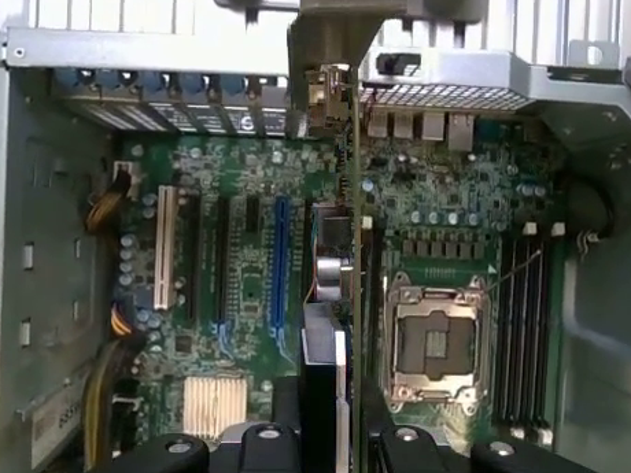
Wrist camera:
What's the camera depth reading for the spot at (176, 313) (cm)? Return JSON.

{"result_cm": 38.4}

Verify: the spot at (44, 340) has smaller depth from the camera than the spot at (487, 29). Return JSON.

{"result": true}

I need to know: is the spot at (137, 406) over 20 centimetres from the camera? Return JSON.

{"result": true}

Which has the larger distance to the camera, the spot at (434, 269) or the spot at (22, 196)? Return JSON.

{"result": "spot at (434, 269)"}

The spot at (576, 355) to the spot at (44, 340), how far (cm)? Return JSON.

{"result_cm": 34.3}

